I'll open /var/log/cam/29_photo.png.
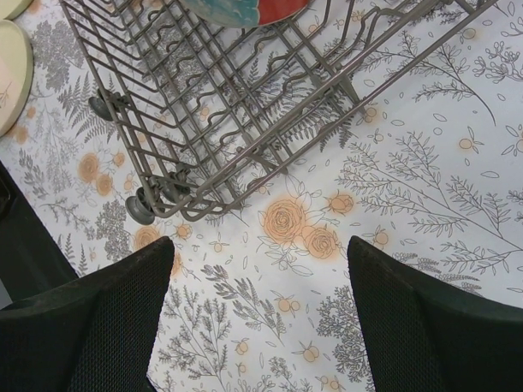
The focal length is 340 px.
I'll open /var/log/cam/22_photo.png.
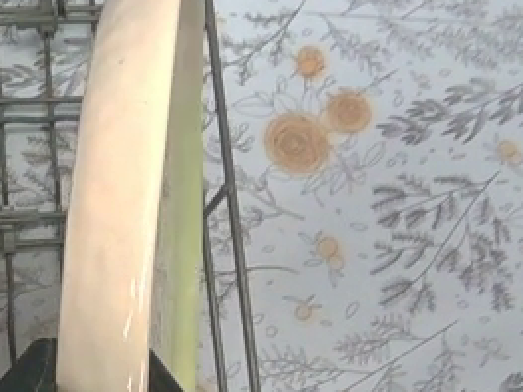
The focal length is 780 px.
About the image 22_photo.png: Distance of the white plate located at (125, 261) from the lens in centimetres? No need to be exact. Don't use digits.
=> eleven centimetres
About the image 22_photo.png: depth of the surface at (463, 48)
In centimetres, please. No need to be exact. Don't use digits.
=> fifty-four centimetres
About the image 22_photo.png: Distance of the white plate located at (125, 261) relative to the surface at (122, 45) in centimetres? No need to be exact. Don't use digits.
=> three centimetres
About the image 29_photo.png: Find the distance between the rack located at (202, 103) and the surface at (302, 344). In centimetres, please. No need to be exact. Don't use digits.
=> twenty-seven centimetres
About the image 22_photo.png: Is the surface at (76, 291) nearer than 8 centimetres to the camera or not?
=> no
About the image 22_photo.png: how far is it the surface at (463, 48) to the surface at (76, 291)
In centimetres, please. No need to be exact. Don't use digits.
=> forty-seven centimetres
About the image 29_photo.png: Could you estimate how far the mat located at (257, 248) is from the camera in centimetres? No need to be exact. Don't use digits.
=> thirty-three centimetres
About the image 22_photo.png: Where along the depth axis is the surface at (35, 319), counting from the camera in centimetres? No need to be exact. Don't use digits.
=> forty-one centimetres
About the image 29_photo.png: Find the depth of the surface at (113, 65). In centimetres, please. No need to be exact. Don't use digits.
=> thirty-six centimetres
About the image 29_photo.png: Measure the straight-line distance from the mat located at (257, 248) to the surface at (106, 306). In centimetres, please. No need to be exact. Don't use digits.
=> twenty-four centimetres
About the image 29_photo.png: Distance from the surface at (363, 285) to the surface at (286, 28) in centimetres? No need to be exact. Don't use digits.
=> twenty-nine centimetres
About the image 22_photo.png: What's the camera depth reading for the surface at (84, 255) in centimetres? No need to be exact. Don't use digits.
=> eleven centimetres
